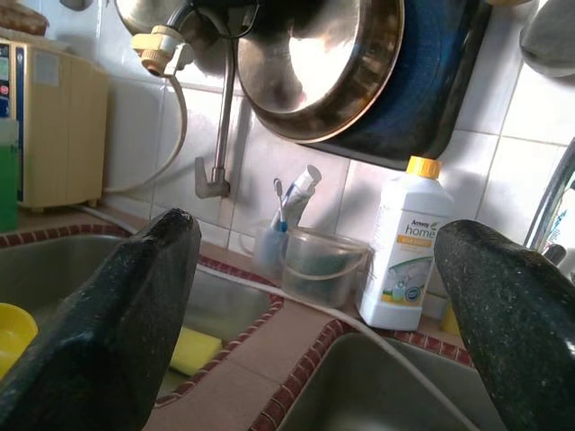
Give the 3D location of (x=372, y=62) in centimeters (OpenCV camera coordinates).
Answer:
(10.6, -18.5, 45.3)

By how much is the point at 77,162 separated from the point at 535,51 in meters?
0.743

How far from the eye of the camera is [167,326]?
0.077m

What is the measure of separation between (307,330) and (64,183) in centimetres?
53.2

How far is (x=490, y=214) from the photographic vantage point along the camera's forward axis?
49.3 centimetres

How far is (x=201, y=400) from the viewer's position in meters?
0.298

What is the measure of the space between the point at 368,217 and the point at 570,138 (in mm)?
276

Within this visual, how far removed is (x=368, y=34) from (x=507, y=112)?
0.704 ft

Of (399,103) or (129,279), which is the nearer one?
(129,279)

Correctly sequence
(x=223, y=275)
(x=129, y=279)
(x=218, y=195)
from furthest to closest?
(x=218, y=195)
(x=223, y=275)
(x=129, y=279)

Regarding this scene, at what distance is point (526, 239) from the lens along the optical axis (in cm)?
45.5

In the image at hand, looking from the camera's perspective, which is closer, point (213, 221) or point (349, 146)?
point (349, 146)

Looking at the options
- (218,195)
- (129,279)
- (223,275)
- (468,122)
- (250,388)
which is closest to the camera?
(129,279)

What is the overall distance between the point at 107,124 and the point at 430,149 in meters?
0.643

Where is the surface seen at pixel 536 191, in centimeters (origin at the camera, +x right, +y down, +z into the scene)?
(32.7, -2.2, 46.9)

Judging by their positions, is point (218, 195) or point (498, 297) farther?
point (218, 195)

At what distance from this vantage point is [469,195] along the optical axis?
1.646 feet

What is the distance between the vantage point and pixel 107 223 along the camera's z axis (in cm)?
67.8

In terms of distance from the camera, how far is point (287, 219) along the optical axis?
547mm

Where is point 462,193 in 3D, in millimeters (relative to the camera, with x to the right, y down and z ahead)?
(245, -22, 505)

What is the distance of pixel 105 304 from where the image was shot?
5.8cm

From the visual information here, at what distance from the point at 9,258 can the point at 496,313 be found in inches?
25.85

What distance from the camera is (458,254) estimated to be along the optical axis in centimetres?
8.7
